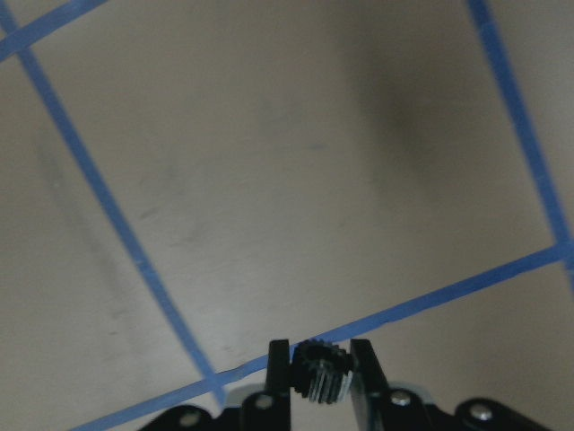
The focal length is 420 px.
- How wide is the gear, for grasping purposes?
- 2.0 centimetres
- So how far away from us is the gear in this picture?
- 13.6 centimetres
